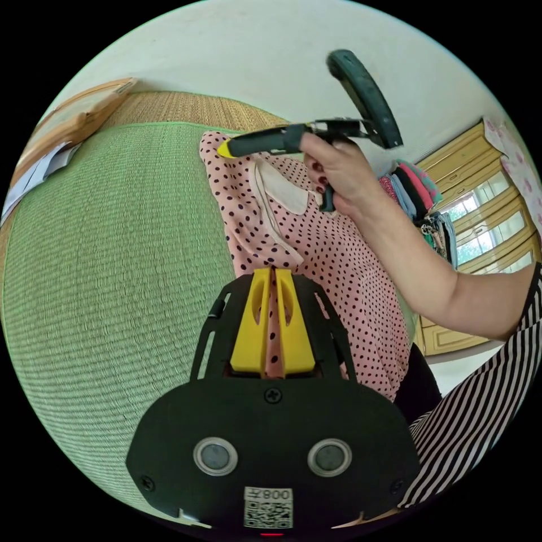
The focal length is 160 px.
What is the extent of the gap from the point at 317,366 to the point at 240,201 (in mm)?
191

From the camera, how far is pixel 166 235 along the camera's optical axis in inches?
5.53

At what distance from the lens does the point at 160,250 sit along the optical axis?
0.13 metres

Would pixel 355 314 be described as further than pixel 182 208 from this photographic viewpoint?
Yes

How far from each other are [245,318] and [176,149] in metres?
0.27

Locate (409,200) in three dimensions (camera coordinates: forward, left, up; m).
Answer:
(0.727, -0.856, 0.473)

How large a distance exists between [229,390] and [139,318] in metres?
0.12

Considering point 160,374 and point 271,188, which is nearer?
point 160,374

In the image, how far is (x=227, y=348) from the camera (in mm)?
67

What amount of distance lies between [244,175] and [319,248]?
0.16m

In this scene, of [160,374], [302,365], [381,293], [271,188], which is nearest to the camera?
[302,365]

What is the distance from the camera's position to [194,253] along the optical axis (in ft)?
0.50

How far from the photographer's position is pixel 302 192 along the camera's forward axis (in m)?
0.28

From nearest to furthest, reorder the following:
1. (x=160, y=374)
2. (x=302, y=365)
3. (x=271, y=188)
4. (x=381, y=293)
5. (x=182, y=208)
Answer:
(x=302, y=365) < (x=160, y=374) < (x=182, y=208) < (x=271, y=188) < (x=381, y=293)

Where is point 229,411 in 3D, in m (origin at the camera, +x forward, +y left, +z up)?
(0.041, 0.015, -0.046)

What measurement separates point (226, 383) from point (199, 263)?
129mm

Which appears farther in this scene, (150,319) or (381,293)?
(381,293)

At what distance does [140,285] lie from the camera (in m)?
0.11

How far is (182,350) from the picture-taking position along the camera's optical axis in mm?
118

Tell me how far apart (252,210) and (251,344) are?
0.557ft

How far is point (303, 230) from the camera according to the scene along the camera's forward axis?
0.24 metres

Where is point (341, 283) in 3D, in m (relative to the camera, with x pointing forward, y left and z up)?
(0.247, -0.109, -0.013)

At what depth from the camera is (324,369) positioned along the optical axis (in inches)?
2.31
